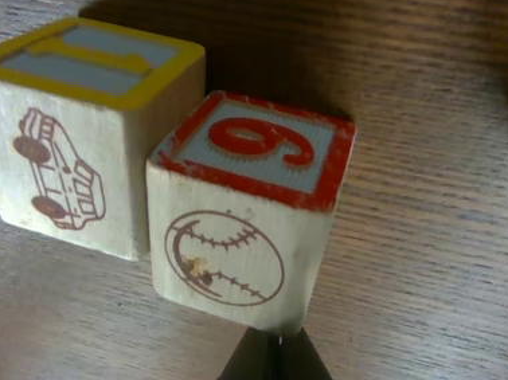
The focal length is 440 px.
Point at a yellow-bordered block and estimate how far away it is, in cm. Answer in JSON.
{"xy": [79, 89], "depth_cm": 6.4}
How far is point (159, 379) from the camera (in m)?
0.16
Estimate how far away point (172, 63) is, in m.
0.07
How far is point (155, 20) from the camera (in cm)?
8.4
